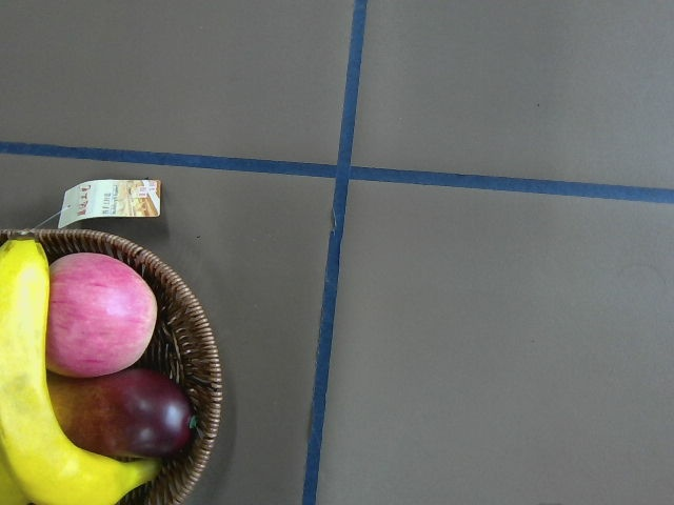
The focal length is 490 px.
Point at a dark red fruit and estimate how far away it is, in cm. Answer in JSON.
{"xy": [133, 410], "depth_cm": 32.0}
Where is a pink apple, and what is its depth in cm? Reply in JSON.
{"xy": [94, 315], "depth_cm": 30.7}
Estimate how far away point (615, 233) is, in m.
0.352
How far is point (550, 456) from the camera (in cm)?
35.1
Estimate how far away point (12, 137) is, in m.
0.410
